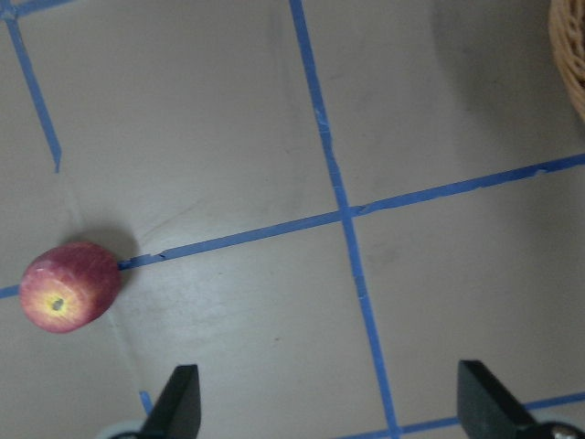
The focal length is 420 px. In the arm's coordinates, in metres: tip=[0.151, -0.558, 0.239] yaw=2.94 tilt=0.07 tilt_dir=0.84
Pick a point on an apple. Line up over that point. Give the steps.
Apple: at (69, 285)
Going straight down, the gripper lands at: (317, 240)
Offset right in the image ≈ -0.206 m
Offset up in the image ≈ -0.022 m
Image right, in the arm's axes = (cos(yaw), sin(yaw)) = (cos(2.94), sin(2.94)) = (-0.980, 0.200)
Image up, in the arm's axes = (-sin(yaw), cos(yaw)) = (-0.200, -0.980)
Move = offset right × image right + offset up × image up = -0.206 × (-0.980, 0.200) + (-0.022) × (-0.200, -0.980) = (0.206, -0.020) m
New position = tip + move = (0.151, -0.558) + (0.206, -0.020) = (0.357, -0.578) m
Length of the move = √(0.206² + (-0.020)²) = 0.207 m
Lined up before moving (within 0.02 m)? 0.207 ≥ 0.02, so no
